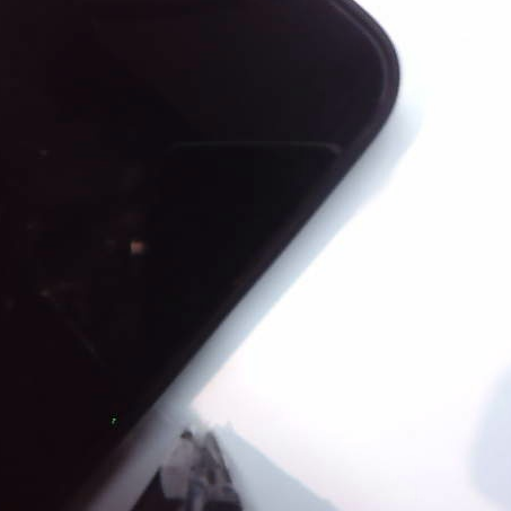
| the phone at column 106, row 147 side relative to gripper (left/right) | left |
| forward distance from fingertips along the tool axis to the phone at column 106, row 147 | 2 inches |
